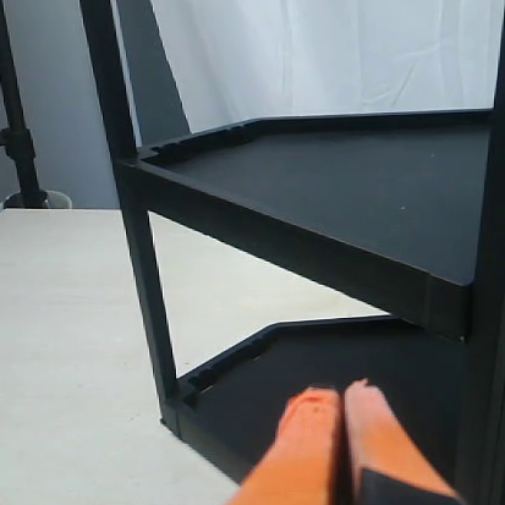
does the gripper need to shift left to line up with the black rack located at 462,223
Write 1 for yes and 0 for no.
0

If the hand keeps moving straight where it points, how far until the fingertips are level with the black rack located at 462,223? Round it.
approximately 14 centimeters

